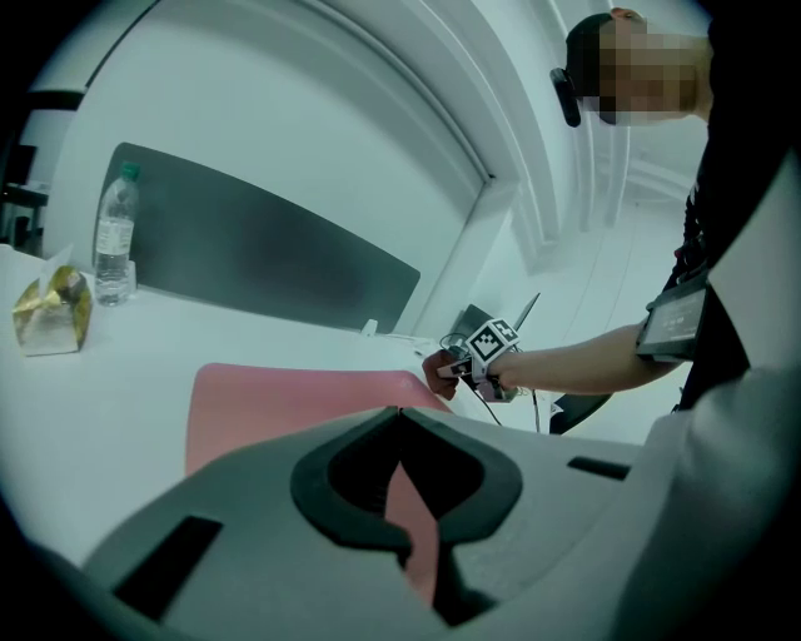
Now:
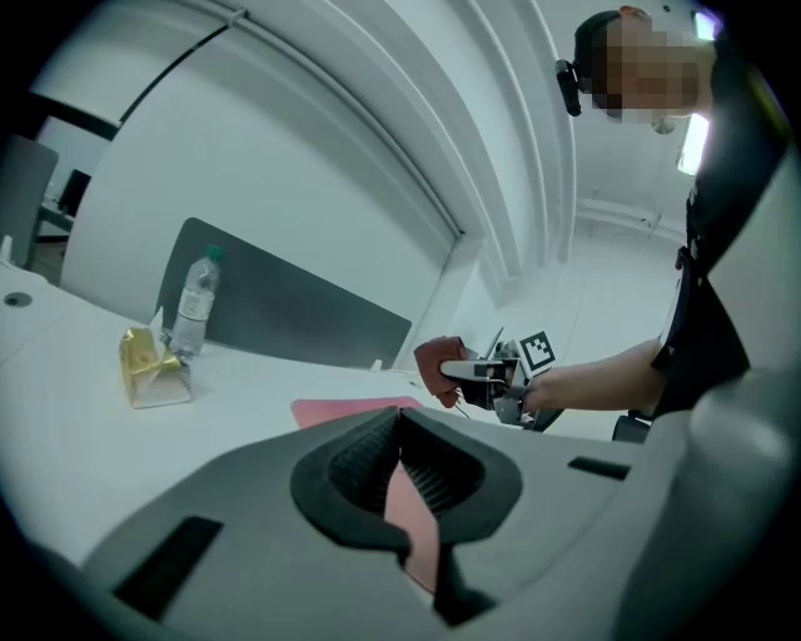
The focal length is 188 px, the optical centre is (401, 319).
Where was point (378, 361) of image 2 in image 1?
[373, 321]
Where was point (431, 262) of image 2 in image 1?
[454, 208]
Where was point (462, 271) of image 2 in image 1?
[491, 221]
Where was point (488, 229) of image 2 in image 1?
[524, 175]
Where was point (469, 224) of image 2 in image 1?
[502, 168]
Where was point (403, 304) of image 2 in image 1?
[415, 254]
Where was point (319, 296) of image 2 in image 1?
[275, 221]
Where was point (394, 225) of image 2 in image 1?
[404, 156]
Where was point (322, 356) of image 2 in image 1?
[289, 308]
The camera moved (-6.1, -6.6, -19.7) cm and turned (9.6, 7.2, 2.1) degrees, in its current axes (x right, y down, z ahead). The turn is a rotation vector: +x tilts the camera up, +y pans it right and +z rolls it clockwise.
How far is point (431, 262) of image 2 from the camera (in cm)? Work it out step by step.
In image 1: (454, 208)
Lens distortion: too large to triangulate
Depth ≈ 123.8 cm
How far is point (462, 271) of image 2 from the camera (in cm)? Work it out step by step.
In image 1: (491, 221)
Lens distortion: too large to triangulate
Depth ≈ 129.2 cm
